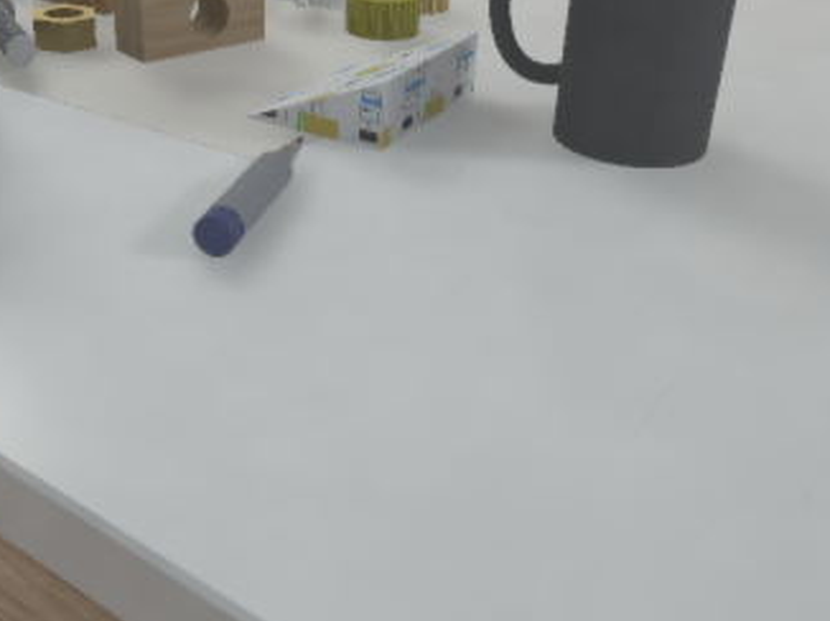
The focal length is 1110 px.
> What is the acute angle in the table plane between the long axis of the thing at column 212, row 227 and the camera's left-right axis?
77°.
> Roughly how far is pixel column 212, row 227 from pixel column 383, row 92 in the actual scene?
12.2 cm.
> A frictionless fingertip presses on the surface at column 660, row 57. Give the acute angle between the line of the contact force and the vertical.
90°.
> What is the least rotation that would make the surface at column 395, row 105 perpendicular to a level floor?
0°.
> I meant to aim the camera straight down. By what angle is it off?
60°.
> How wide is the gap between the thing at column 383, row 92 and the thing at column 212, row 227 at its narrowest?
2.3 cm.
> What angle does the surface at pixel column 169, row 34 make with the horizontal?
90°.
